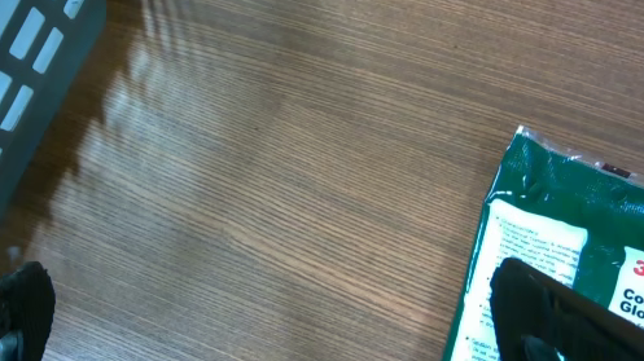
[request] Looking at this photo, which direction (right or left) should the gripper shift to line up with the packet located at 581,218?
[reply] right
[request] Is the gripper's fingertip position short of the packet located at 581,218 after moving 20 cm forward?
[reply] no
